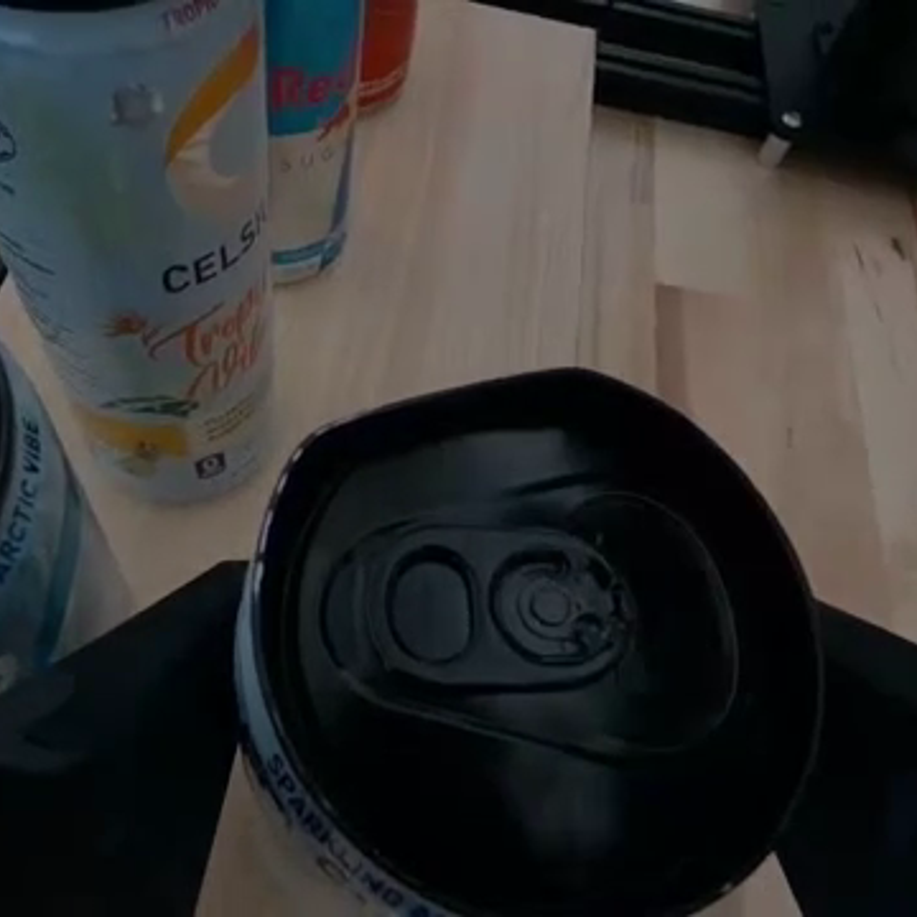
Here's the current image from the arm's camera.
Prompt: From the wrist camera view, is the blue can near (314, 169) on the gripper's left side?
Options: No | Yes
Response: Yes

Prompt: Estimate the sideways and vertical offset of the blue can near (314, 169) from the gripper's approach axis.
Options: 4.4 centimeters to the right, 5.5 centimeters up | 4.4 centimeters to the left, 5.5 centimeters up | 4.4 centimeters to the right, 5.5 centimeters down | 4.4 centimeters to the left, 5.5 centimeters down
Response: 4.4 centimeters to the left, 5.5 centimeters up

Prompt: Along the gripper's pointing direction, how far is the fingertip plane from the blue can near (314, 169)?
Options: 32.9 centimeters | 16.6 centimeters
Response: 16.6 centimeters

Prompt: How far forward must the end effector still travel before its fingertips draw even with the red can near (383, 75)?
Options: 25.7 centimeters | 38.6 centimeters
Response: 25.7 centimeters

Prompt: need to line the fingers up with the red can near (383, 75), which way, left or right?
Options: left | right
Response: left

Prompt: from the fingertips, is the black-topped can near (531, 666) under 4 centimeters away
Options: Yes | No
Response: Yes

